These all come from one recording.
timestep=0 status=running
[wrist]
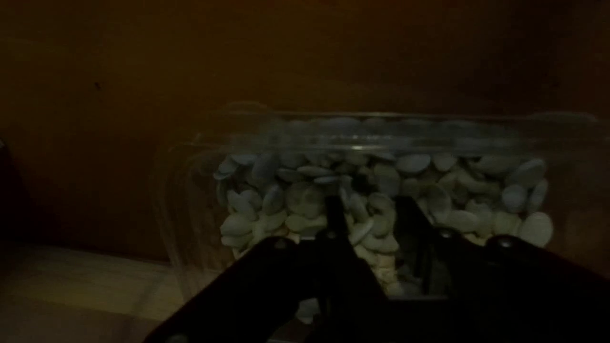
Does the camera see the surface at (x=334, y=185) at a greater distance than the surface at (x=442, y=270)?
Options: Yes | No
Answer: Yes
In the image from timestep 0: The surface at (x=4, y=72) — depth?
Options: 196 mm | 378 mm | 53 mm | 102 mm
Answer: 196 mm
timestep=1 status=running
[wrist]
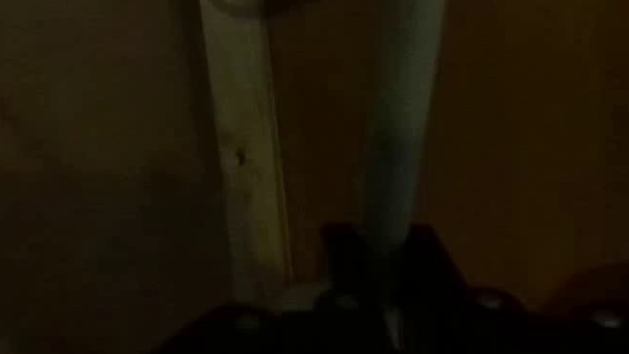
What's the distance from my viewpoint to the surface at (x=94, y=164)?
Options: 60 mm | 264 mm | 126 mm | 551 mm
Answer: 264 mm
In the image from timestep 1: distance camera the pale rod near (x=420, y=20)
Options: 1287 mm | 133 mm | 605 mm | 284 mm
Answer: 133 mm
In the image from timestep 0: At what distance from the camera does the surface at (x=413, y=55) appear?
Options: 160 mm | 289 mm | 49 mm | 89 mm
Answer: 160 mm
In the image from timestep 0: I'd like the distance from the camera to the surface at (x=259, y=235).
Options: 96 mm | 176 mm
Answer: 176 mm
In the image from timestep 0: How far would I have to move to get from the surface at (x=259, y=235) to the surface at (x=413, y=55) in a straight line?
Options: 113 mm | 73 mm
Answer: 113 mm
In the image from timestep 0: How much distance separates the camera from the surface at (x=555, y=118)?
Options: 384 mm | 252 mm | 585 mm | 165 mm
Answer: 165 mm
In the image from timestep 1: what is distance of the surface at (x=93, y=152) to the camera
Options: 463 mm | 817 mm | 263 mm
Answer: 263 mm
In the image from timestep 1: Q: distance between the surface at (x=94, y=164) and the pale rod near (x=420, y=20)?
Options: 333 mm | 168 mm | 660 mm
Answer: 168 mm
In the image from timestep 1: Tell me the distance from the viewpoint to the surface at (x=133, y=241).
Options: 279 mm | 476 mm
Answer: 279 mm
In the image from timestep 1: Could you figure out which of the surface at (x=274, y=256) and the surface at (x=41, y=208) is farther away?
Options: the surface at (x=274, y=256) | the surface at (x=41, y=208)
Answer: the surface at (x=274, y=256)
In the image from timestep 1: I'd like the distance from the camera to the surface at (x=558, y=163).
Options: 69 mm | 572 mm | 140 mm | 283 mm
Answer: 283 mm
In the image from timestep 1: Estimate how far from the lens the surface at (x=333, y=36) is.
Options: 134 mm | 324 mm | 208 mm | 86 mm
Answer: 324 mm
